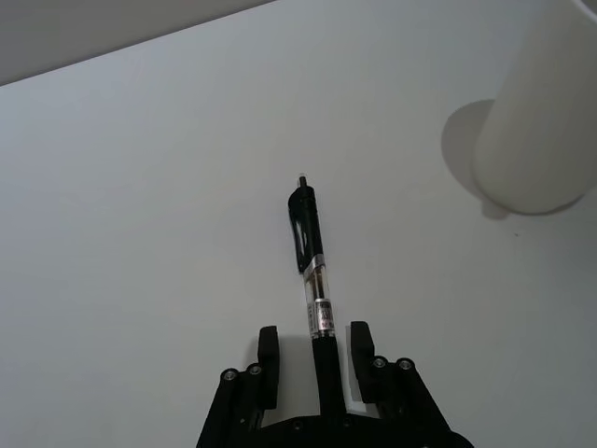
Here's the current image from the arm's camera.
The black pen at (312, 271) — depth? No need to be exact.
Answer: 8 inches.
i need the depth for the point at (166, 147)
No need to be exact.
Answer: 9 inches.
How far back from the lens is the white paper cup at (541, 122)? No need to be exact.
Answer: 6 inches.
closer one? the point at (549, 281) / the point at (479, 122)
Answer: The point at (549, 281).
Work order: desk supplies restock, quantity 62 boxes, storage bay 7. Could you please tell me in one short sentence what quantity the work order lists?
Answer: The work order lists a quantity of 62 boxes.
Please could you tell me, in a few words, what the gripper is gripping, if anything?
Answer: Nothing, its jaws are open
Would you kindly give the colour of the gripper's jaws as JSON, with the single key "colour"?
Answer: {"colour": "black"}
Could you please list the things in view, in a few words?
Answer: Pen, white cup-like container, pale surface, gripper jaws
